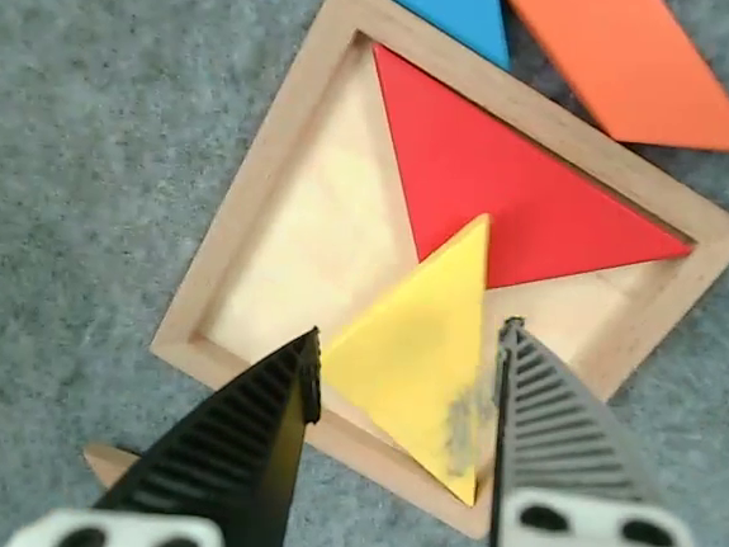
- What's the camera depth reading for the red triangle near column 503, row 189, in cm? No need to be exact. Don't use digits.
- fifteen centimetres
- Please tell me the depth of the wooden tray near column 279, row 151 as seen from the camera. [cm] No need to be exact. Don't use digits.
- fifteen centimetres
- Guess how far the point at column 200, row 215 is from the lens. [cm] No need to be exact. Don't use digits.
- seventeen centimetres
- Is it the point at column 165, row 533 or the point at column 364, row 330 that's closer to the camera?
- the point at column 165, row 533
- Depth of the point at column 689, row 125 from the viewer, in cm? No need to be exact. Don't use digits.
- fourteen centimetres
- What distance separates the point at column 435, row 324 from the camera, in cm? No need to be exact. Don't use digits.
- fifteen centimetres
